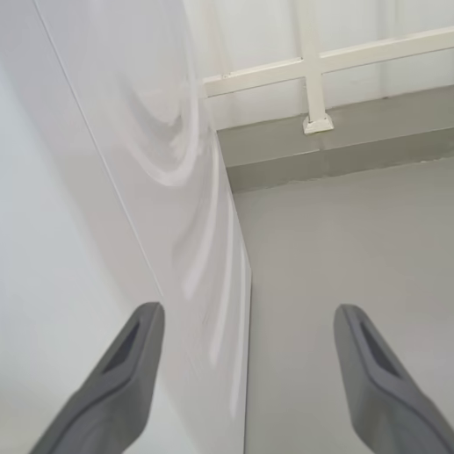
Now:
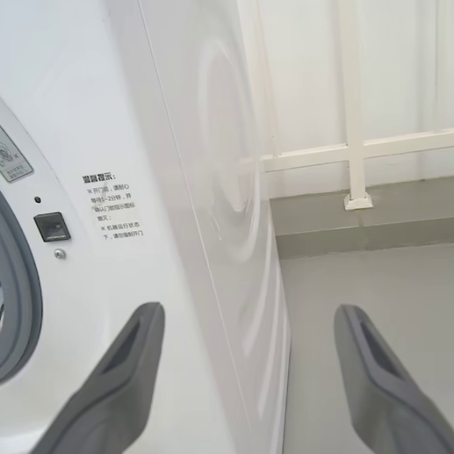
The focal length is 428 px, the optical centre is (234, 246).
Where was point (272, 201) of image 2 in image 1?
[222, 131]
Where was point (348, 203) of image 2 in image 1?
[307, 126]
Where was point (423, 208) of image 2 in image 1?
[387, 127]
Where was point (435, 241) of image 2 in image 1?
[400, 162]
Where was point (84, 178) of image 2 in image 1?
out of view
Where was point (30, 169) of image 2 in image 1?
out of view
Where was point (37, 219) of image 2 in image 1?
out of view
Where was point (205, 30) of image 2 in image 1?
out of view
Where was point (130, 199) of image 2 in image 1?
out of view
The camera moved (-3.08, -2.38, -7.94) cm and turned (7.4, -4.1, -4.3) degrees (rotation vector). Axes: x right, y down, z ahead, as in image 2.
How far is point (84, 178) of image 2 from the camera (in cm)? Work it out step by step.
Same point in image 1: out of view, so can't triangulate
Estimated depth ≈ 27.3 cm
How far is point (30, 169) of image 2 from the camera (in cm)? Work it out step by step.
Same point in image 1: out of view, so can't triangulate
Estimated depth ≈ 29.6 cm
